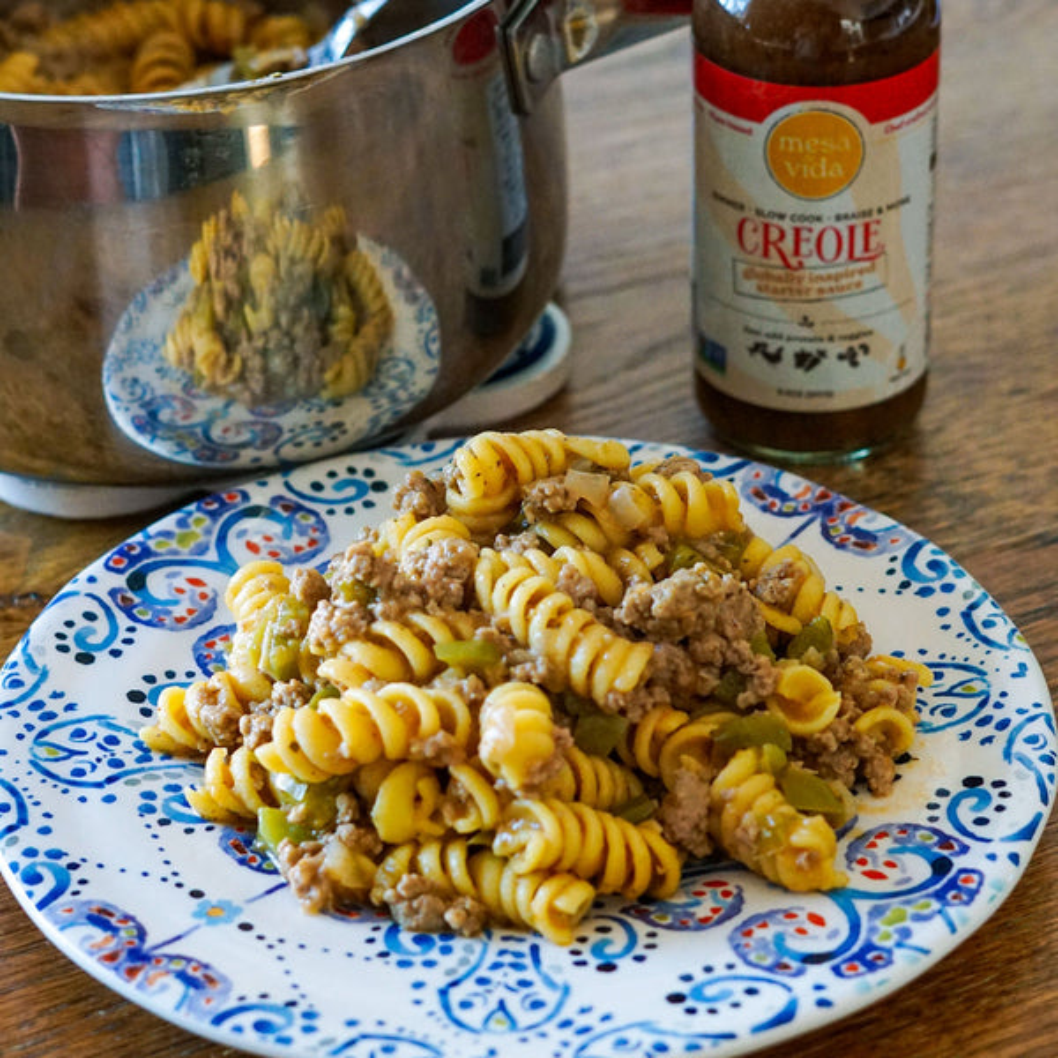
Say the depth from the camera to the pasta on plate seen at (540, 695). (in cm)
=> 53.7cm.
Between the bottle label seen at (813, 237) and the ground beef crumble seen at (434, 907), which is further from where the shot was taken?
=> The bottle label.
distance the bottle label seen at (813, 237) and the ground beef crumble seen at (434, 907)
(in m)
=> 0.208m.
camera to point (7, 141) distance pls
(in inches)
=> 23.6in.
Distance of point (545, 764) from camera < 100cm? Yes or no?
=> Yes.
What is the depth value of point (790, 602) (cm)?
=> 57.9cm.
